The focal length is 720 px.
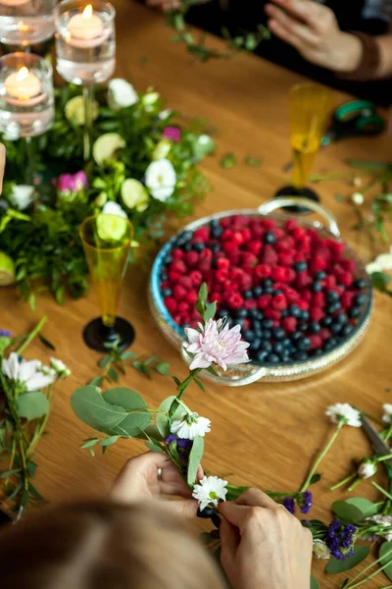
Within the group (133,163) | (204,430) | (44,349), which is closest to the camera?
(204,430)

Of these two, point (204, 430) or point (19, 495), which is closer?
point (204, 430)

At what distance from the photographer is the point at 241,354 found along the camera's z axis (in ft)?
2.59

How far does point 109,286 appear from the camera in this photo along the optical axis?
44.4 inches

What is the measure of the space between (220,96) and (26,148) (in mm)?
585

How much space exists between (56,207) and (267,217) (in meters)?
0.41

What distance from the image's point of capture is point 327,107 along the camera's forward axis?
1446mm

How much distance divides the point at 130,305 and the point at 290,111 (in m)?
0.52

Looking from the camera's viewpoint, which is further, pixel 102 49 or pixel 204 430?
pixel 102 49

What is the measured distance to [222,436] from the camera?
1.11 meters

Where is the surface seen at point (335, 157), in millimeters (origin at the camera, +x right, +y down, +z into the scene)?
(317, -310, 1629)

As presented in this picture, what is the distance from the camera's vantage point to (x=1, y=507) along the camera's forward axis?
1.01 m

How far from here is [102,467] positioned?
106 centimetres

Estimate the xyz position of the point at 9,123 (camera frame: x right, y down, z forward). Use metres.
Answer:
(-0.33, -0.30, 1.25)

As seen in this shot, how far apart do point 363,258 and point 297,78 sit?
661mm

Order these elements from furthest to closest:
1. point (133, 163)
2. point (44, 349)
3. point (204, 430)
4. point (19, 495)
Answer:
point (133, 163) > point (44, 349) > point (19, 495) > point (204, 430)

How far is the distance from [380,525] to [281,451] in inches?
7.3

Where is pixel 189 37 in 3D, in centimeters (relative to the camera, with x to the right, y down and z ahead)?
(-2, -63, 176)

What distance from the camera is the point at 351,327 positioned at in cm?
122

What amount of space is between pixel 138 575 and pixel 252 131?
4.32ft

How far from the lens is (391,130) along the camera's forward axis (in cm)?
169

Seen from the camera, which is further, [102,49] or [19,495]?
[102,49]

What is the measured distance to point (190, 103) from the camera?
68.8 inches
